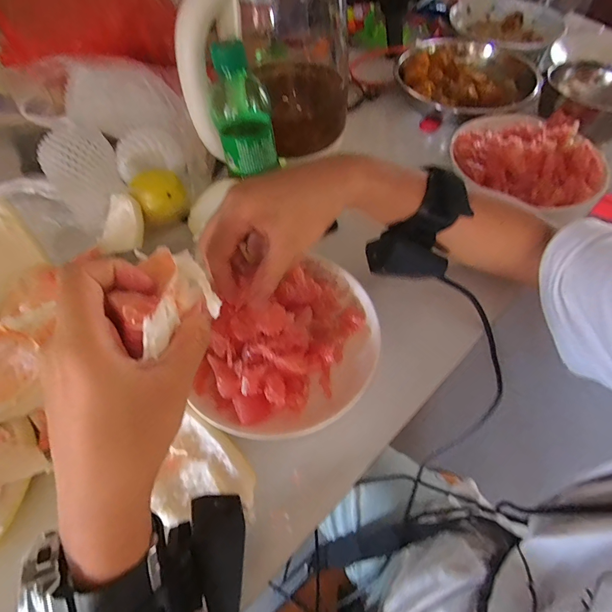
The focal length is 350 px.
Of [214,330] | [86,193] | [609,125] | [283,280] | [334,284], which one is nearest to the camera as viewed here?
[214,330]

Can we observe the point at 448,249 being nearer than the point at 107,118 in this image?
Yes

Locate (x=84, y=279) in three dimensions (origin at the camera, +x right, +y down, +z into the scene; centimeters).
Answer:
(-10.3, -1.2, 16.3)

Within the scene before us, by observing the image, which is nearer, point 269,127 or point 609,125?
point 269,127

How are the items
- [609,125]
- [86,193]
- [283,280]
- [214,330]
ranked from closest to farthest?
1. [214,330]
2. [283,280]
3. [86,193]
4. [609,125]

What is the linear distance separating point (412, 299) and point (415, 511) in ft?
0.973

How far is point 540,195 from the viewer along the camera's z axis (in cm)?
38.9

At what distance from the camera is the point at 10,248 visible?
1.131ft

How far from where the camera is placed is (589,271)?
0.835 feet

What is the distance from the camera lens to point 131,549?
0.165 meters

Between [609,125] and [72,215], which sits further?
[609,125]

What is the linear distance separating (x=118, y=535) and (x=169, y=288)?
11.8 centimetres

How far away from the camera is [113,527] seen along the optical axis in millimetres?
157

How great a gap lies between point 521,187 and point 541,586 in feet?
1.211

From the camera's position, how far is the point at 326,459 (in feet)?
0.929

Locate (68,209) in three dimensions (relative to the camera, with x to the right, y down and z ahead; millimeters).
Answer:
(-254, -104, 377)

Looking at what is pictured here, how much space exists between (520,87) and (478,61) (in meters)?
0.079

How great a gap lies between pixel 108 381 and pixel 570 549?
11.41 inches

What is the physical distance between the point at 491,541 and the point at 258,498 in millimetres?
294

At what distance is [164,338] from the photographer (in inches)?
7.01

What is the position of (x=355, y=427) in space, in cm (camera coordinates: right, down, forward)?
(4.1, 10.2, 29.5)

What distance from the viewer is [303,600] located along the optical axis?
19.43 inches

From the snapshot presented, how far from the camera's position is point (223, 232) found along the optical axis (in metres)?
0.237
